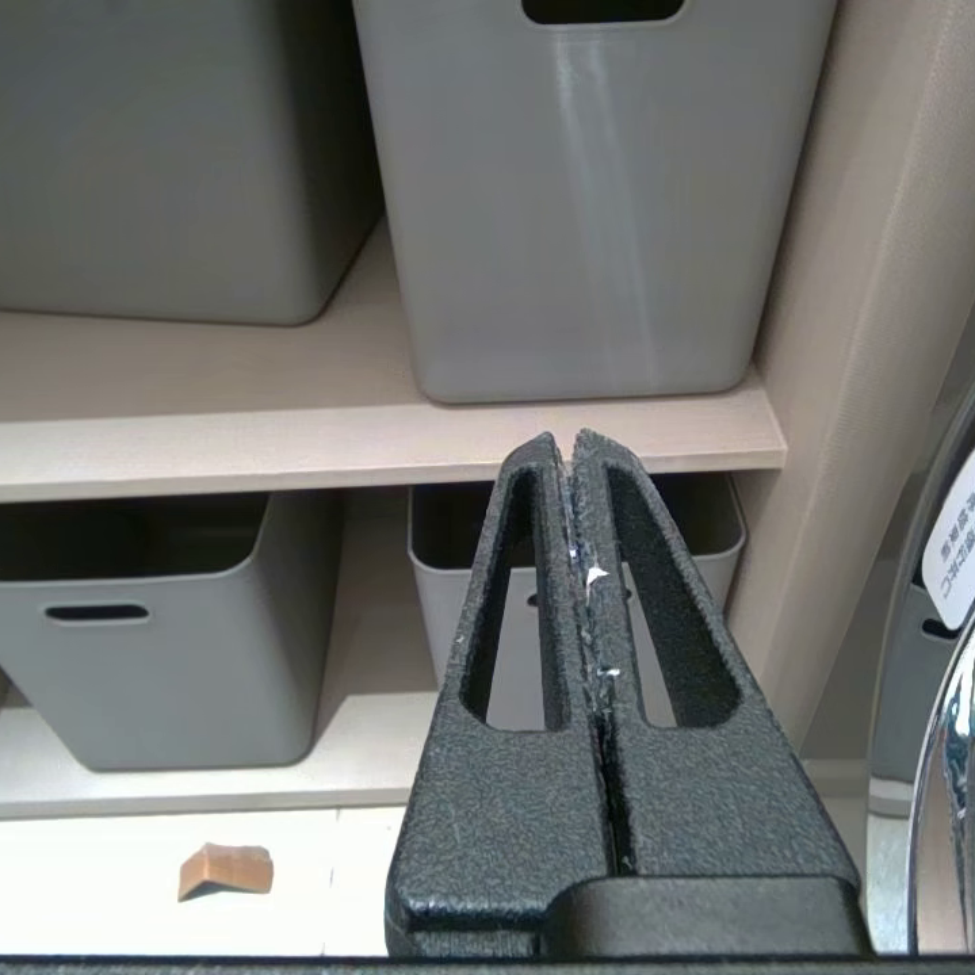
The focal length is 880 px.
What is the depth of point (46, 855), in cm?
83.6
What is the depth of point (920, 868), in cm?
37.6
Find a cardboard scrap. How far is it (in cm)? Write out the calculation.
Location: (224, 868)
Edge pixels: (179, 874), (271, 865)
Apparent size = √((271 - 179)² + (874 - 865)²) = 92 px
Physical size ≈ 8.4 cm
Distance from the camera = focal length × physical size / apparent size = 880 × 8.4 / 92 = 80.3 cm
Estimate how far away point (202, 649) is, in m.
0.712
